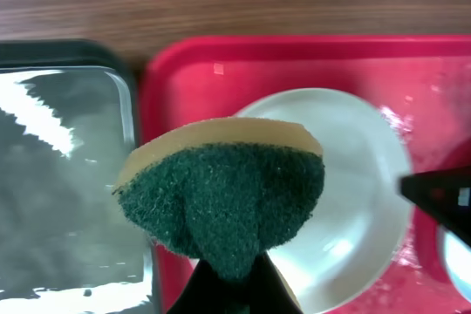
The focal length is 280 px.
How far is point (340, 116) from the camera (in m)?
0.231
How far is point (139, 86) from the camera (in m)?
0.195
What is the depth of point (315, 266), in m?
0.250
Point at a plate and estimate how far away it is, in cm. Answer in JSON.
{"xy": [332, 261], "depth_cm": 25.3}
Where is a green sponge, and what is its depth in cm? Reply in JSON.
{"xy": [221, 200], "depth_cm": 6.8}
